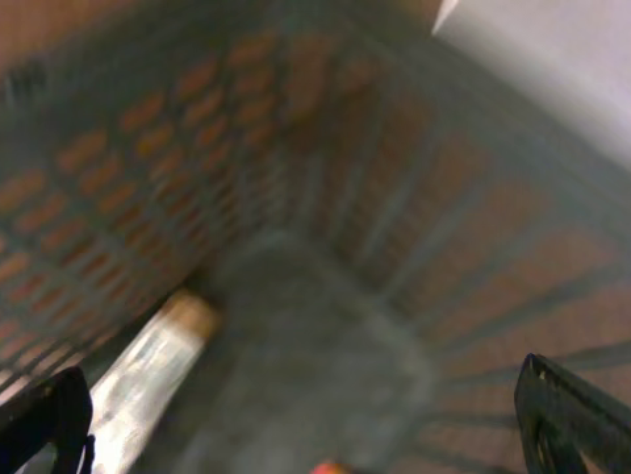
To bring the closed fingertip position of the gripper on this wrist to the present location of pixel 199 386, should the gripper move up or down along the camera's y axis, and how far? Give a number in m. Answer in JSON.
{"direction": "down", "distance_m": 0.098}

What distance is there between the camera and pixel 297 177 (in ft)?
1.202

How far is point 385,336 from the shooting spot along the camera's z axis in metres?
0.401

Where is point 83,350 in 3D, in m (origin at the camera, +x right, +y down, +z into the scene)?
(-0.189, 0.092, 0.336)

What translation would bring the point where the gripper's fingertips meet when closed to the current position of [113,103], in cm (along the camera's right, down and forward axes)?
(-9.6, -10.1, 11.4)

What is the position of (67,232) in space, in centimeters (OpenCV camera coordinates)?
(-14.5, -0.3, 24.2)

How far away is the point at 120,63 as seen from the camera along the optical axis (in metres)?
0.198

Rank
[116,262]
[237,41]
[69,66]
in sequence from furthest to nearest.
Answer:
1. [116,262]
2. [237,41]
3. [69,66]

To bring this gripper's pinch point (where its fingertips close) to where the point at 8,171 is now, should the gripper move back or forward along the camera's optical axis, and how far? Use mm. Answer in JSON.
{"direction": "forward", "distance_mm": 97}

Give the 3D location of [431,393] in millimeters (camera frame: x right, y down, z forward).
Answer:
(102, 137, 378)

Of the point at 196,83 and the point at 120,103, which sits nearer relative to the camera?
the point at 120,103

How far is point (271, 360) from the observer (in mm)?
386

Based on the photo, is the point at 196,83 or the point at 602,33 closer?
the point at 196,83

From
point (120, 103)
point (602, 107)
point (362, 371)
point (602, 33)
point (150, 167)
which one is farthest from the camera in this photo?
point (602, 107)

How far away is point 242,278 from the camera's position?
415mm

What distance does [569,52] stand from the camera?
45.6 cm

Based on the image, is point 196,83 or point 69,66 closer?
point 69,66

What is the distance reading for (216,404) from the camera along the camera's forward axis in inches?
14.40

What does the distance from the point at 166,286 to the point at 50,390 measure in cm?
29.8

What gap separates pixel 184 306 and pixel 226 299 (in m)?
0.053

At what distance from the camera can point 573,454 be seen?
0.081m

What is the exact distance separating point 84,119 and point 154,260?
0.470 ft

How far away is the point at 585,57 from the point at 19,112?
0.502m

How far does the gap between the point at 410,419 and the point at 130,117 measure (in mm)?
324

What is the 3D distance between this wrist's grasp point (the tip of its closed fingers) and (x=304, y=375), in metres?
0.303

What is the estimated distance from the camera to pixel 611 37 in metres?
0.419

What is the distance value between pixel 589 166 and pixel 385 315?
9.01 inches
